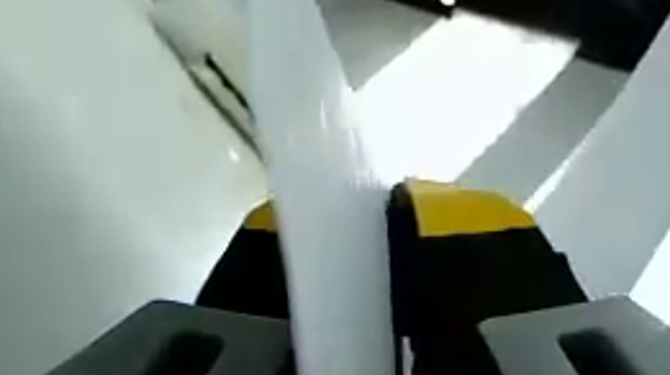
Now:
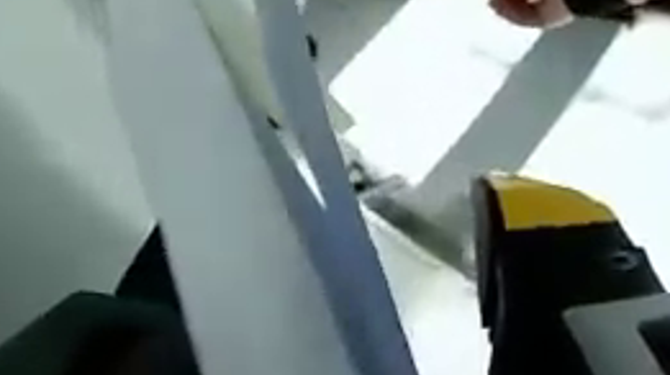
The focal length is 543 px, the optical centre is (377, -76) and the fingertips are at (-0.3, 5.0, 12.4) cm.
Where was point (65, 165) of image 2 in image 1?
[88, 178]
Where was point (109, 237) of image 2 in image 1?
[120, 254]
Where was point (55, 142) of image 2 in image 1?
[82, 154]
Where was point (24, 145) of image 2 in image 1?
[51, 154]
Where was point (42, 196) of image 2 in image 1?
[61, 208]
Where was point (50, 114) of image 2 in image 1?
[74, 124]
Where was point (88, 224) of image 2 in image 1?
[101, 239]
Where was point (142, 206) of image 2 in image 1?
[157, 225]
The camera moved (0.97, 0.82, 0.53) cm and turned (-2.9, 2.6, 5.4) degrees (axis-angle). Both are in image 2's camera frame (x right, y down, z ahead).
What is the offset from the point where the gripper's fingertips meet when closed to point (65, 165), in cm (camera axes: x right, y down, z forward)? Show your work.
In image 1: (88, 178)
Lens distortion: too large to triangulate
Estimated depth ~ 18.4 cm
Right of the camera ~ -13.1 cm
Down from the camera ~ 10.1 cm
Offset = (right, down, depth) - fingertips = (-13.1, 10.1, 18.4) - (-0.3, 5.0, 12.4) = (-12.8, 5.1, 6.0) cm
Between the fingers? no
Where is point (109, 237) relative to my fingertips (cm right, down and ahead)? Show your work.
In image 1: (120, 254)
Lens distortion: too large to triangulate
Estimated depth ~ 16.3 cm
Right of the camera ~ -10.3 cm
Down from the camera ~ 11.9 cm
Offset = (right, down, depth) - fingertips = (-10.3, 11.9, 16.3) - (-0.3, 5.0, 12.4) = (-10.0, 6.9, 3.9) cm
Between the fingers? no
